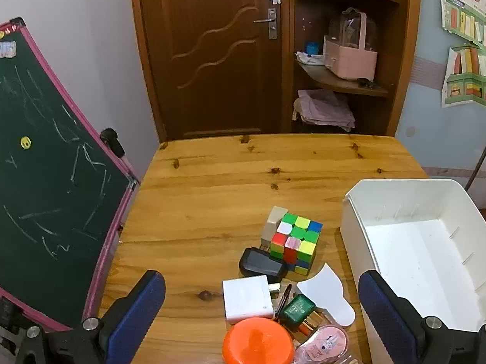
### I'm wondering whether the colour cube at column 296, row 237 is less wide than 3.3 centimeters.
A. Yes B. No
B

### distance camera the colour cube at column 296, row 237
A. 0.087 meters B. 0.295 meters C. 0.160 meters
B

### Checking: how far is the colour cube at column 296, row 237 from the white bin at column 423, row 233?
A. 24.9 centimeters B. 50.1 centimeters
A

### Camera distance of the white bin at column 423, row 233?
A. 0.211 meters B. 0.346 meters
B

